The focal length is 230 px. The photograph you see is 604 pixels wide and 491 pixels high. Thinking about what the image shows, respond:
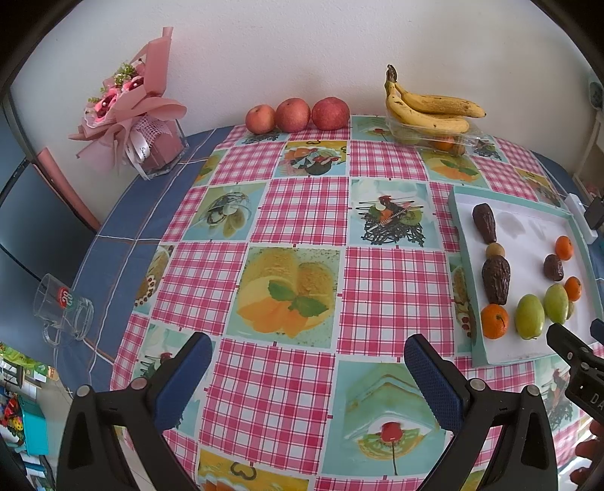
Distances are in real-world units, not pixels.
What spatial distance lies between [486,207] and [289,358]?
302 millimetres

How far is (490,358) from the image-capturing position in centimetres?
17.4

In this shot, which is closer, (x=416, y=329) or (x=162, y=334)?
(x=416, y=329)

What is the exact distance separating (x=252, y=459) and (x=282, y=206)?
31.5 centimetres

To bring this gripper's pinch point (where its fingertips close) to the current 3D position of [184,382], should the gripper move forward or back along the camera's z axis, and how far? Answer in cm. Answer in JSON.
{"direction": "back", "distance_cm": 5.5}

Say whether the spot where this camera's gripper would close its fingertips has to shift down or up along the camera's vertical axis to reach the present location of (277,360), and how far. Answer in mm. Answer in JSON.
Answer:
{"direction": "down", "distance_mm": 59}

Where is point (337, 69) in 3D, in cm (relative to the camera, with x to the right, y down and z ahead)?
(6.9, -42.6, 36.5)

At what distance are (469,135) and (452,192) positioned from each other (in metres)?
0.16

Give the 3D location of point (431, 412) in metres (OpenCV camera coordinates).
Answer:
(0.119, 0.138, 0.164)

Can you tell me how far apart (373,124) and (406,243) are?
321mm

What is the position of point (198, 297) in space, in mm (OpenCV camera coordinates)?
(-134, 40, 267)

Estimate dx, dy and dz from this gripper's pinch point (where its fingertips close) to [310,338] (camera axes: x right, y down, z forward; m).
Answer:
(0.004, 0.037, 0.094)

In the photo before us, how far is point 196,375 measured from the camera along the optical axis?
8.6cm

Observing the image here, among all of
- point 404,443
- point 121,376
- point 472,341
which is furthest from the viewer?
point 121,376

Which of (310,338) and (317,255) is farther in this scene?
(317,255)

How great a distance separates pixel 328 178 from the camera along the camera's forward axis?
0.34m

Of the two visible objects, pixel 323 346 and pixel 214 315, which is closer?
pixel 323 346

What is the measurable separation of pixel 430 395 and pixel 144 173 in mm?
610

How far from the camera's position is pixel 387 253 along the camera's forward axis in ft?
0.85

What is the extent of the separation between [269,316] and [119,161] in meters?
0.45

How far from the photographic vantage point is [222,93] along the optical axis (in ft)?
1.45

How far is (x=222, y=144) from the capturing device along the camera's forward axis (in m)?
0.46

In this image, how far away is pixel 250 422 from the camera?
18.3 cm

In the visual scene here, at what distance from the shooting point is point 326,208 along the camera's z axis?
1.013 ft

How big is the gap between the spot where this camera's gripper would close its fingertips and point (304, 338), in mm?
102

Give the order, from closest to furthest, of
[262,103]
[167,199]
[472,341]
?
[472,341], [167,199], [262,103]

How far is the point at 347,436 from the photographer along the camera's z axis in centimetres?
16.7
